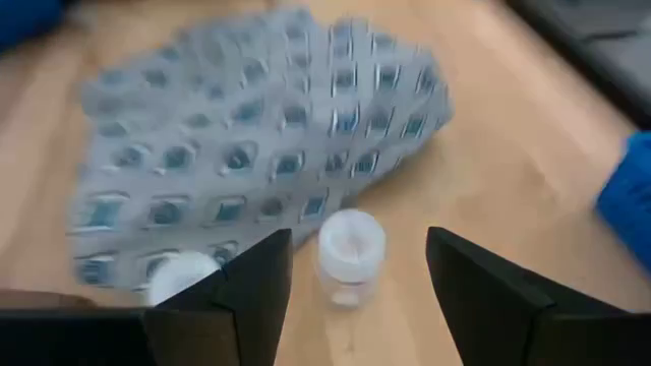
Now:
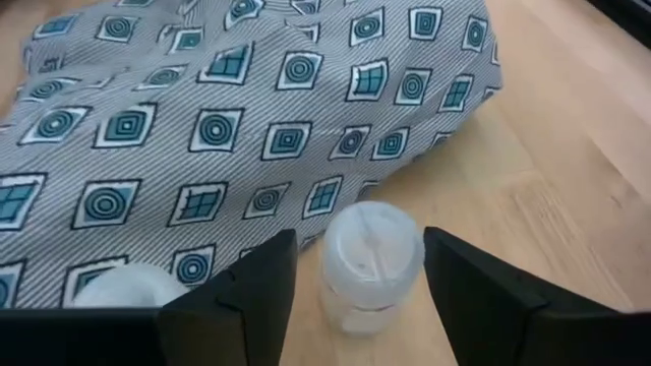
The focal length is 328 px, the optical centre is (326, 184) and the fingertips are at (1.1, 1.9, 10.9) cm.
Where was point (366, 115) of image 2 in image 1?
[345, 144]
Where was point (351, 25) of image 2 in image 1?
[332, 80]
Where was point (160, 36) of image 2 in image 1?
[192, 87]
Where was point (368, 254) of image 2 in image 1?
[349, 246]
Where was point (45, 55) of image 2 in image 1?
[105, 103]
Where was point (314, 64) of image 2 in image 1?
[306, 109]
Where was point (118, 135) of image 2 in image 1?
[170, 164]
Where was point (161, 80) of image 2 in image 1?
[197, 124]
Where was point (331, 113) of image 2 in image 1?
[318, 144]
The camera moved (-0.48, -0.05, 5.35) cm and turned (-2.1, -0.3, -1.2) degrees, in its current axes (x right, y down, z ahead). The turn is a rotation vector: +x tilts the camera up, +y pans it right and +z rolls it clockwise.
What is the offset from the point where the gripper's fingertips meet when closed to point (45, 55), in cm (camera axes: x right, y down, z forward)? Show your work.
In image 1: (105, 103)
Lens distortion: small
Corrected for the turn = (105, 103) rotated by (2.1, 0.3, 1.2) degrees = (107, 86)
Shift in x = 107 - 45 = 62 px
Pixels from centre = 107 - 326 = -219 px
Depth = (focal length * move right - pixels from centre * move ahead) / shift = (328 * (-0.48) - (-219) * 5.35) / 62 = (-157.44 - (-1171.65)) / 62 = 1014.21 / 62 = 16.4 cm
Right of the camera ≈ -14.3 cm
Down from the camera ≈ -6.5 cm
Offset = (right, down, depth) - fingertips = (-14.3, -6.5, 16.4) - (1.1, 1.9, 10.9) = (-15.4, -8.4, 5.5) cm
Between the fingers? no
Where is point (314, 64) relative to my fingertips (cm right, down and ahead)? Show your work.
In image 1: (306, 109)
Lens distortion: small
Corrected for the turn = (306, 109) rotated by (2.1, 0.3, 1.2) degrees = (309, 96)
Shift in y = 96 - 64 = 32 px
Pixels from centre = 96 - 184 = -88 px
Depth = (focal length * move down - pixels from centre * move ahead) / shift = (328 * (-0.05) - (-88) * 5.35) / 32 = (-16.4 - (-470.8)) / 32 = 454.4 / 32 = 14.2 cm
Right of the camera = (x - centre x) * depth / focal length = (314 - 326) * 14.2 / 328 = -0.5 cm
Down from the camera = (y - centre y) * depth / focal length = (64 - 184) * 14.2 / 328 = -5.2 cm
Offset = (right, down, depth) - fingertips = (-0.5, -5.2, 14.2) - (1.1, 1.9, 10.9) = (-1.6, -7.1, 3.3) cm
Between the fingers? no
